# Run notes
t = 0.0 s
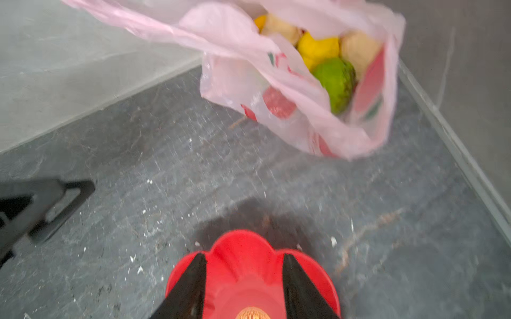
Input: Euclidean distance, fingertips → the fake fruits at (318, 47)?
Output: 290 millimeters
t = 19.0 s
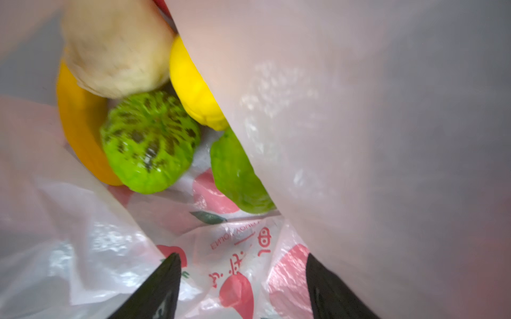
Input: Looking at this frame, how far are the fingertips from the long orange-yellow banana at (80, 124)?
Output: 173 millimeters
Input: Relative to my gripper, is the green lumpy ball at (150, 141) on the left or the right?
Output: left
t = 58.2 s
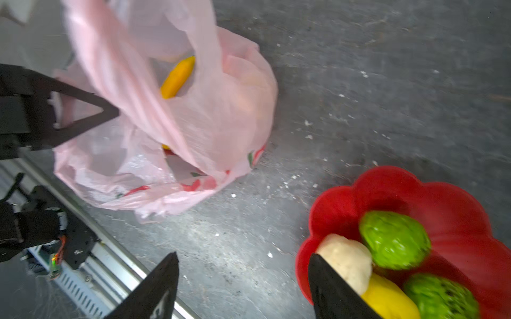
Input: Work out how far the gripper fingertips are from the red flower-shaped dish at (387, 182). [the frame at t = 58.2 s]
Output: 266 millimeters
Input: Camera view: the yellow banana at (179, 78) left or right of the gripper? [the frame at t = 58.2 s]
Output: left
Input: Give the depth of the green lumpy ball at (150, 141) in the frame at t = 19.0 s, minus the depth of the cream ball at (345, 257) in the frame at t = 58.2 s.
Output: -104 millimeters
